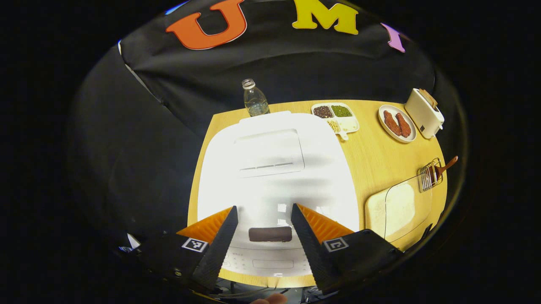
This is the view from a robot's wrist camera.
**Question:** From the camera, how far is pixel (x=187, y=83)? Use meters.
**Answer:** 0.444 m.

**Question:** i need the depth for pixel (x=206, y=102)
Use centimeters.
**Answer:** 57.8 cm.

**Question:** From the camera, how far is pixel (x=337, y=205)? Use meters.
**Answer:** 0.137 m.

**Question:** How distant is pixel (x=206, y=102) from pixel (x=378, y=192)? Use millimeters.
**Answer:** 784 mm.

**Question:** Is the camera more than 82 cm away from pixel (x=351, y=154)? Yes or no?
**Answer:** No.

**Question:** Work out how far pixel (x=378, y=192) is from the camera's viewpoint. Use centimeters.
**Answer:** 23.7 cm.

